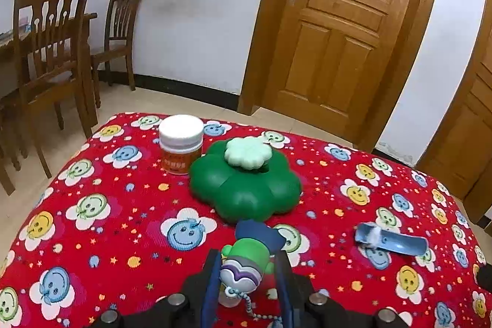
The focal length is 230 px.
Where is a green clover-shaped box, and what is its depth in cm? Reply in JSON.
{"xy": [246, 182], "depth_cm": 17.1}
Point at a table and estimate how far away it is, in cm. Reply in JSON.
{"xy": [105, 249], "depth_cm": 13.2}
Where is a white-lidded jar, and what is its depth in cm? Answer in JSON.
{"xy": [181, 145], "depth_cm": 17.9}
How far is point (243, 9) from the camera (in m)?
1.05
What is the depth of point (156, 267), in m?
0.13
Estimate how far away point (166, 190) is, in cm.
18.3
